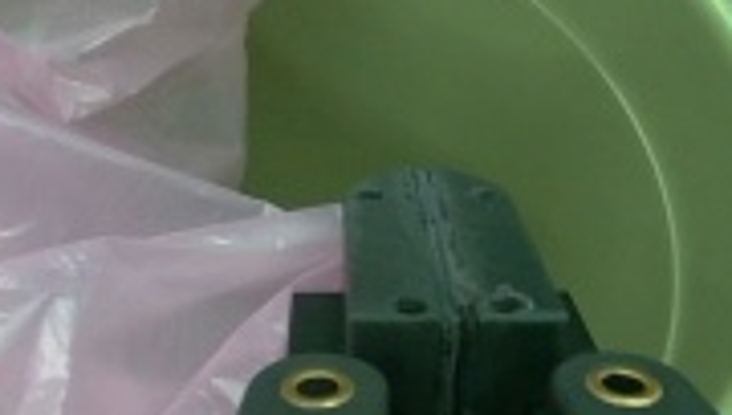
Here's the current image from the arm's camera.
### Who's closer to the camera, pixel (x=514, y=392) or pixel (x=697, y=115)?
pixel (x=514, y=392)

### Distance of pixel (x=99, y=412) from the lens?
roughly 12.7 centimetres

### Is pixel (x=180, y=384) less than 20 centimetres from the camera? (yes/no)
yes

